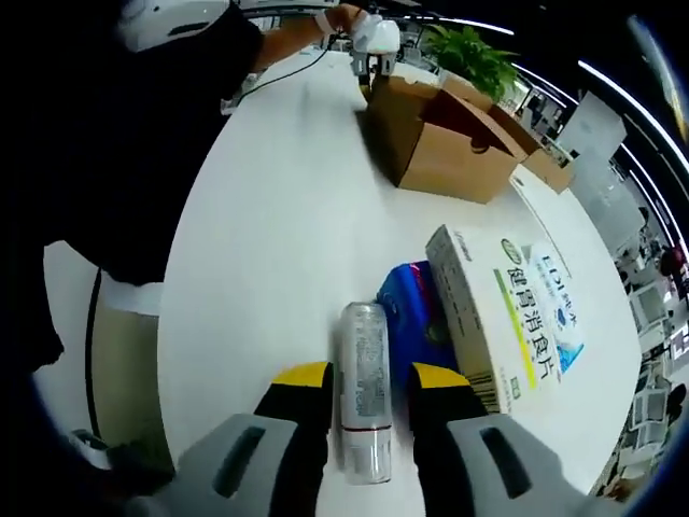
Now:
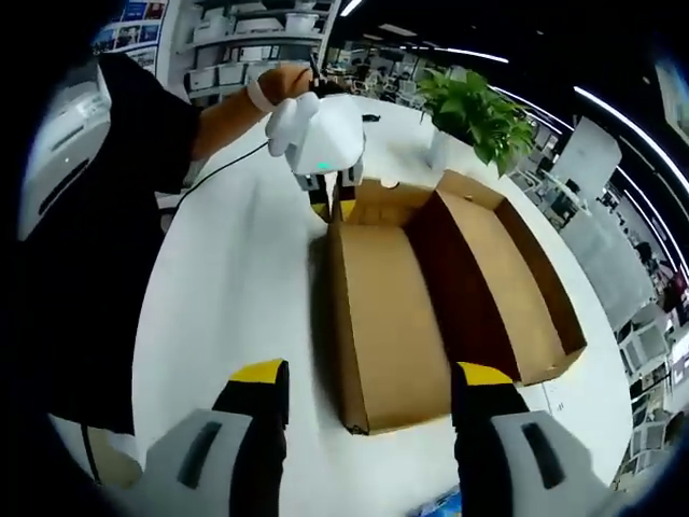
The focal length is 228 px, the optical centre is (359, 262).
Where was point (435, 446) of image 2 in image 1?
[472, 221]
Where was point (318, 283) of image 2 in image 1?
[366, 126]
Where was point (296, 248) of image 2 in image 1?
[347, 112]
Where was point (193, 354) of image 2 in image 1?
[271, 148]
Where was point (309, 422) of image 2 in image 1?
[371, 181]
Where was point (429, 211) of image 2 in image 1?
[438, 102]
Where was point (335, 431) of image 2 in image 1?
[392, 188]
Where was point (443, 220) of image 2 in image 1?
[448, 103]
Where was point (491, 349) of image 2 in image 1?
hidden
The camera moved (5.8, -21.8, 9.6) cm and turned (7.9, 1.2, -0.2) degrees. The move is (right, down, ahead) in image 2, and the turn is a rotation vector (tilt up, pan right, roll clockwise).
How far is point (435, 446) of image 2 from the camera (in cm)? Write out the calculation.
In image 1: (472, 221)
Lens distortion: too large to triangulate
Depth by eye ~ 17.8 cm
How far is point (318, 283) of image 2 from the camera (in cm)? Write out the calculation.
In image 1: (366, 126)
Lens distortion: too large to triangulate
Depth by eye ~ 28.4 cm
